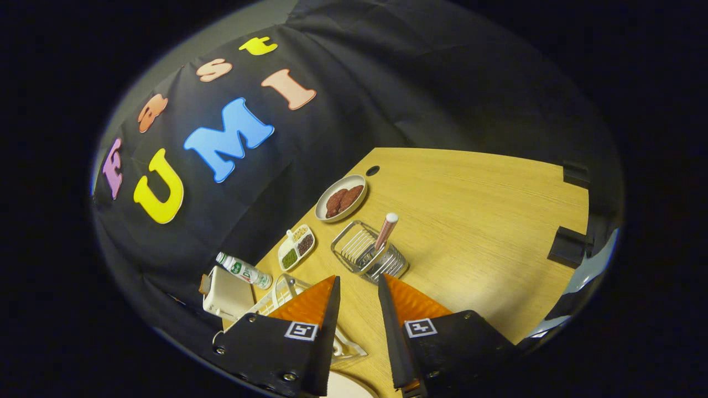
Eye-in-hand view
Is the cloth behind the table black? Yes, it is black
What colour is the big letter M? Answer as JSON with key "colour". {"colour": "blue"}
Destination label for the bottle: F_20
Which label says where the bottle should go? F_20
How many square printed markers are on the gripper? Two markers
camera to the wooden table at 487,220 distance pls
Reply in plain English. Maybe 24.1 centimetres.
